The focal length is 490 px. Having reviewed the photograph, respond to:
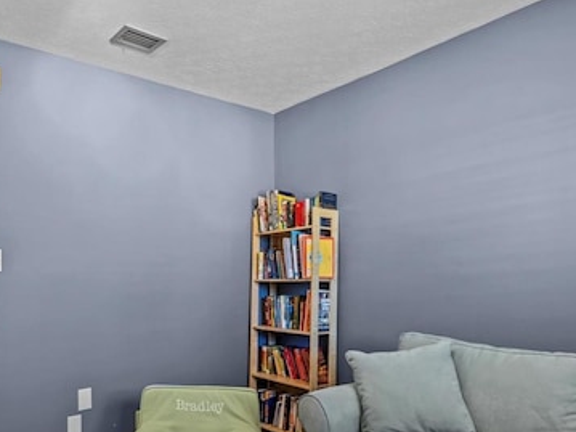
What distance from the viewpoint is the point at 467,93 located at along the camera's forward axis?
2930 millimetres

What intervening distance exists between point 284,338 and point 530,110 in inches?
84.9

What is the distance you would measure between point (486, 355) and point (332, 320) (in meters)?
1.22

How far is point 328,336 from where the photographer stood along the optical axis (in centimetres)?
339

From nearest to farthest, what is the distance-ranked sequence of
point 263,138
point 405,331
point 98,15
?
point 98,15
point 405,331
point 263,138

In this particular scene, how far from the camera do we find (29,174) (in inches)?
106

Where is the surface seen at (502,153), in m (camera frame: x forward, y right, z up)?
(2.76, 1.08, 0.31)

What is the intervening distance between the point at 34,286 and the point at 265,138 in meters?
2.12

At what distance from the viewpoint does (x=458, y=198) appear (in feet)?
9.59

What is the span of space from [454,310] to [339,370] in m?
0.92

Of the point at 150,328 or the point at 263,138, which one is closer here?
the point at 150,328

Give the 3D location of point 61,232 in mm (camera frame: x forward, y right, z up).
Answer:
(2799, -1351, -94)

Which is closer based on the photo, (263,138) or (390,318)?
(390,318)

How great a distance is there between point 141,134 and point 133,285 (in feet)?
3.28

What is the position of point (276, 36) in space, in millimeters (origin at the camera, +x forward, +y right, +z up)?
(2842, -80, 978)

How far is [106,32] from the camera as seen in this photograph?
267cm

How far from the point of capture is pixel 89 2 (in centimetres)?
238

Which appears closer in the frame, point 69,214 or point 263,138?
point 69,214

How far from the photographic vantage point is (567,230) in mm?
2502

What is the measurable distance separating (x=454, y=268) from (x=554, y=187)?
0.63 meters

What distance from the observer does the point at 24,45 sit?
2749 mm

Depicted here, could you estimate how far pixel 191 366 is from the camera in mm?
3358

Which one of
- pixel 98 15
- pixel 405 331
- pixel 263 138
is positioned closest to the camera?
pixel 98 15
